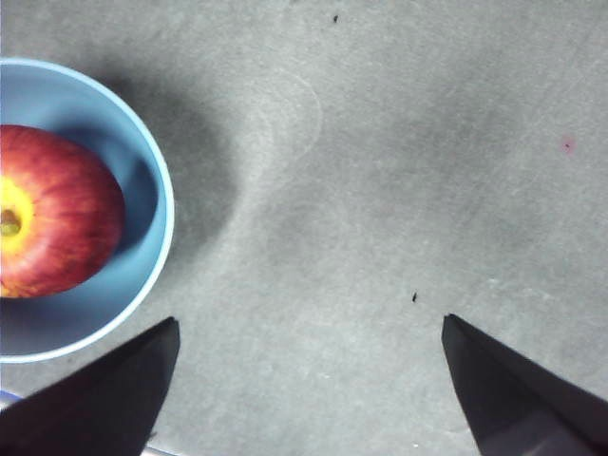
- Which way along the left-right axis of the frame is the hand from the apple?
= right
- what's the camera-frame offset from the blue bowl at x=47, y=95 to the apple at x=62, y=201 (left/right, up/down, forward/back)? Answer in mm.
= 23 to the right, then 49 down, then 28 back
